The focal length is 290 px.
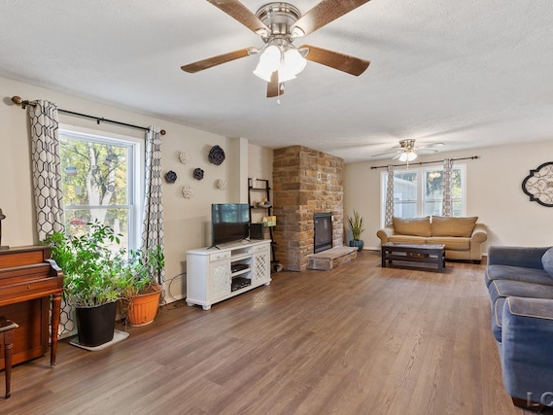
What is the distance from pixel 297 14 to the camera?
1570 mm

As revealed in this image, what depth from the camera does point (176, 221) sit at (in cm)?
380

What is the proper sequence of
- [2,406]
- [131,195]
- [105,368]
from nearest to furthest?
[2,406] < [105,368] < [131,195]

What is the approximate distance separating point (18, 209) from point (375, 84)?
3.30m

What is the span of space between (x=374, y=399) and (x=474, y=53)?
246cm

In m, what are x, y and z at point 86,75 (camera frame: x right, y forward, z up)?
(-1.57, 2.42, 1.10)

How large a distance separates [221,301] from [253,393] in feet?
6.15

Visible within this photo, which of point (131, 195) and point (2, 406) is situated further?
point (131, 195)

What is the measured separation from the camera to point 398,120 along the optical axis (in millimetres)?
3668

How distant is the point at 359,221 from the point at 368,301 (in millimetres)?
4069

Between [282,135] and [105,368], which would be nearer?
[105,368]

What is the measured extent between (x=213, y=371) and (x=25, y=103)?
107 inches

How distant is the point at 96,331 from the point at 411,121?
4170 millimetres

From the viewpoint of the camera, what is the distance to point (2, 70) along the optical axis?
2.33 metres

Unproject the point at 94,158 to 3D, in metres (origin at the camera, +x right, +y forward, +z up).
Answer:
(-1.95, 3.14, 0.52)

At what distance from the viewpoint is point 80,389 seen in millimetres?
1968

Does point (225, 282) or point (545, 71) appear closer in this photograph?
point (545, 71)

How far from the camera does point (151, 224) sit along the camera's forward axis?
337 cm

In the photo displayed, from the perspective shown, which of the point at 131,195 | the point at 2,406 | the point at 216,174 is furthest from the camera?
the point at 216,174

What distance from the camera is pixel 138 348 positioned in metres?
2.51

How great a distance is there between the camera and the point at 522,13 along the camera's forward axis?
1.57 meters

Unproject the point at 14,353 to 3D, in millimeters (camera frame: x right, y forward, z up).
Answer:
(-2011, 2263, -1119)

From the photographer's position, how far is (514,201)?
18.2 ft
